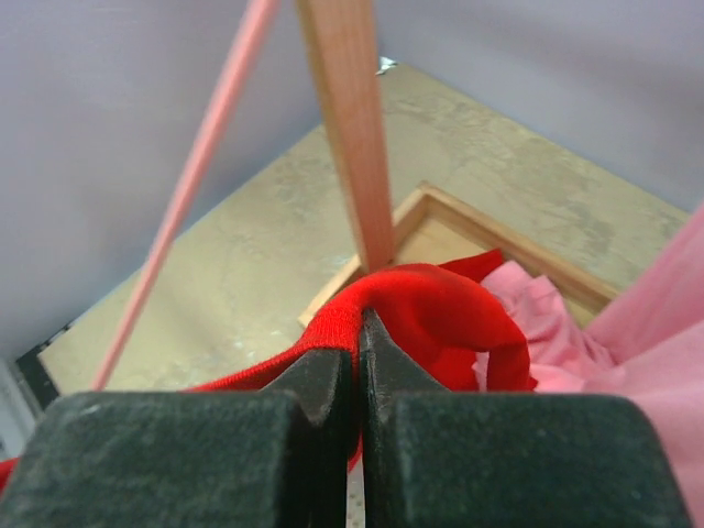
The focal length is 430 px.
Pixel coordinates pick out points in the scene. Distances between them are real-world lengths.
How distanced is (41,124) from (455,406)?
0.56 meters

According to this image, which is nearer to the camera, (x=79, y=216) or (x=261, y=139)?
(x=79, y=216)

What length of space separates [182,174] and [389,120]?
1.053ft

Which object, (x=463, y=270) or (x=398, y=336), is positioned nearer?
(x=398, y=336)

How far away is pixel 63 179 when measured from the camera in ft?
1.64

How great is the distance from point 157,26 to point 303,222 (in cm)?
28.2

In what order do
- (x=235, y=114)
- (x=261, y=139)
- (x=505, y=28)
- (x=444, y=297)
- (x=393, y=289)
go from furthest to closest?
(x=261, y=139), (x=235, y=114), (x=505, y=28), (x=444, y=297), (x=393, y=289)

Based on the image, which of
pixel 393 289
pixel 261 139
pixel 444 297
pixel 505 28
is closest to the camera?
pixel 393 289

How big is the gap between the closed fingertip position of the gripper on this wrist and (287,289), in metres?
0.42

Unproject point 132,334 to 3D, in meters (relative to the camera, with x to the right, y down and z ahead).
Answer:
(-0.295, 0.084, 0.557)

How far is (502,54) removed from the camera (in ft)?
1.93

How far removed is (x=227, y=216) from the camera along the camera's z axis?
626 millimetres

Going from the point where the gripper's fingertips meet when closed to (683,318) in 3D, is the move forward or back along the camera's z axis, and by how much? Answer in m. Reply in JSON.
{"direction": "forward", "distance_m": 0.126}

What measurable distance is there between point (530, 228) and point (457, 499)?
57.1cm

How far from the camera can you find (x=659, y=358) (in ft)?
0.82

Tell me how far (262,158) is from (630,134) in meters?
0.51

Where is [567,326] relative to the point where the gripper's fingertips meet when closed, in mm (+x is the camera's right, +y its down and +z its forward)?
(216, 42, 294)

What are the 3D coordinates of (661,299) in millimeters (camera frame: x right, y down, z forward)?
(221, 22, 312)

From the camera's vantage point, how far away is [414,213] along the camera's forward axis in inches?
21.28

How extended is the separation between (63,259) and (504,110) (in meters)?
0.65

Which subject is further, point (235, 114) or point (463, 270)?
point (235, 114)

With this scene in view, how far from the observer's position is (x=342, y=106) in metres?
0.29

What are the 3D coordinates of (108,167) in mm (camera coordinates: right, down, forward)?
(-310, -126, 528)

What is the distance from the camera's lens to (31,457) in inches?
1.25

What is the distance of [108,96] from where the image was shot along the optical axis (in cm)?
48.1

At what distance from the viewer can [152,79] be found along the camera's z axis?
1.651ft

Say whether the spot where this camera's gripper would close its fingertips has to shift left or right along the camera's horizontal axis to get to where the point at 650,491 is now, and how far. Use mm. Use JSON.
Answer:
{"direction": "right", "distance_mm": 22}
